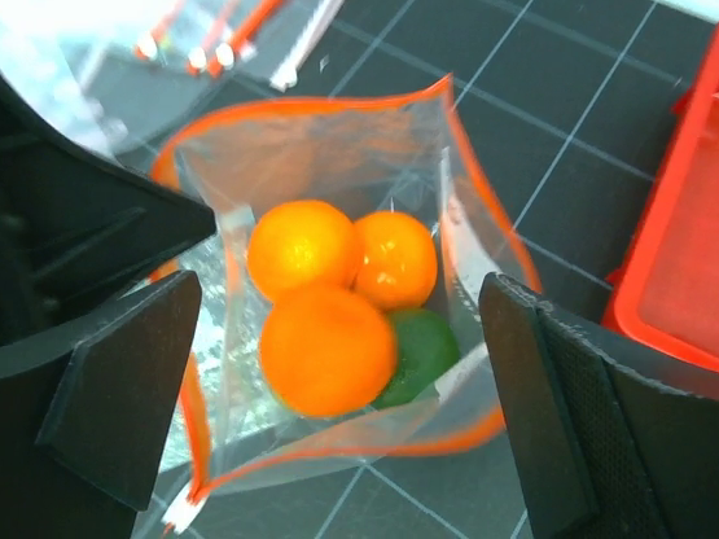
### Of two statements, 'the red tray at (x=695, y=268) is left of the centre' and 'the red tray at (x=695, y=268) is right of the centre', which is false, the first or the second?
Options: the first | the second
the first

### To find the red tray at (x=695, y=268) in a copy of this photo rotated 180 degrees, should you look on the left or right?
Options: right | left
left

